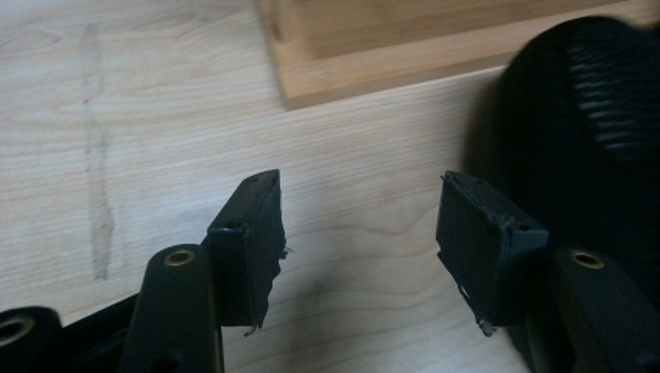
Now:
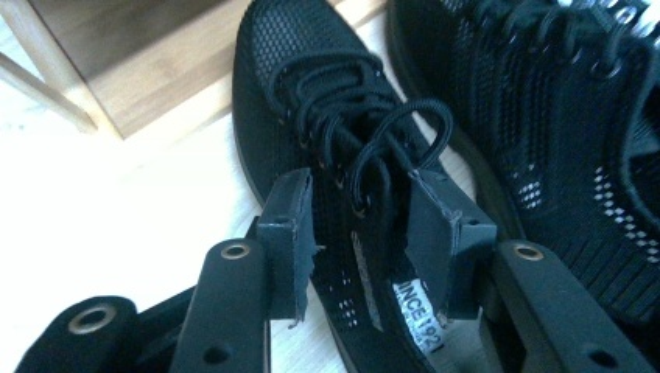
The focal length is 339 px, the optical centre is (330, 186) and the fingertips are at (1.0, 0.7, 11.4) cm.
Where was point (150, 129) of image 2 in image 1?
[347, 59]
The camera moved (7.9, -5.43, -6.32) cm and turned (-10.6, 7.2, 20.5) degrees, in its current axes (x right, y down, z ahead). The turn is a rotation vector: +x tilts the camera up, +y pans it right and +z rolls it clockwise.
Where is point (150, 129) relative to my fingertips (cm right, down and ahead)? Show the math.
Same point in image 1: (347, 59)
Lens distortion: small
With the camera's turn undone = (347, 59) rotated by (10.6, -7.2, -20.5) degrees = (242, -9)
Parallax in y = -9 − 129 = -138 px
Pixels from centre = -9 − 186 = -195 px
Depth = (focal length × move down − pixels from centre × move ahead) / parallax = (339 × (-5.43) − (-195) × (-6.32)) / (-138) = (-1840.77 − 1232.4) / (-138) = -3073.17 / (-138) = 22.3 cm
Right of the camera = (x − centre x) × depth / focal length = (150 − 330) × 22.3 / 339 = -11.8 cm
Down from the camera = (y − centre y) × depth / focal length = (129 − 186) × 22.3 / 339 = -3.7 cm
Offset = (right, down, depth) − fingertips = (-11.8, -3.7, 22.3) − (1.0, 0.7, 11.4) = (-12.8, -4.4, 10.9) cm
Between the fingers? no
